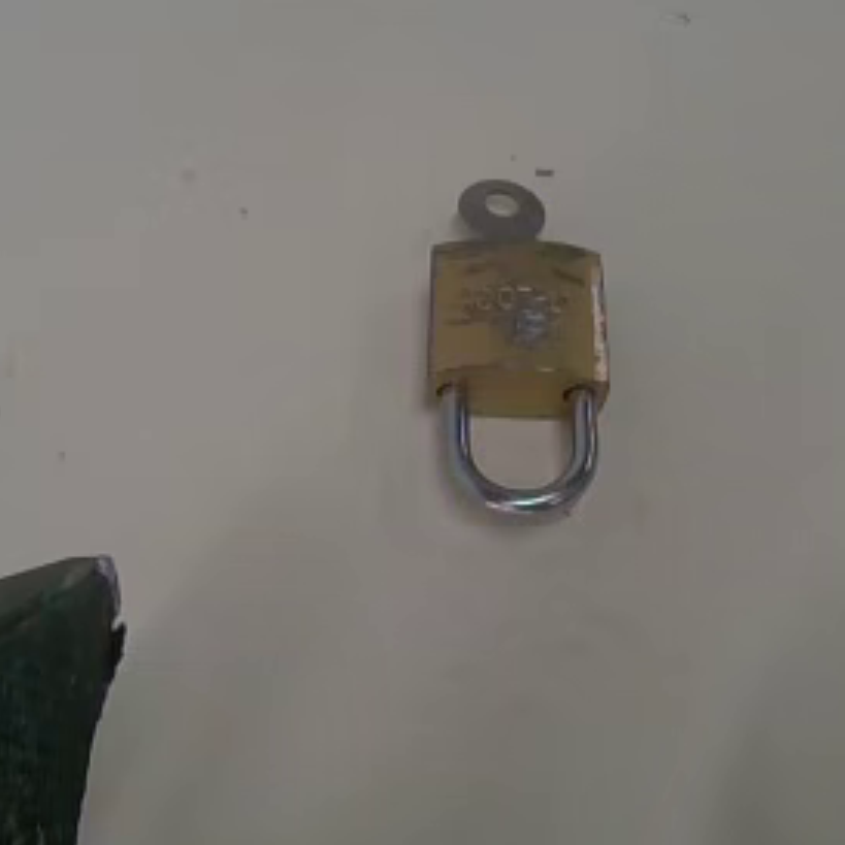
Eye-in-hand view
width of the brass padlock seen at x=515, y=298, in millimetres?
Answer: Approx. 23 millimetres.
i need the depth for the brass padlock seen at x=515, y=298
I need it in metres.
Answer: Approx. 0.162 metres.
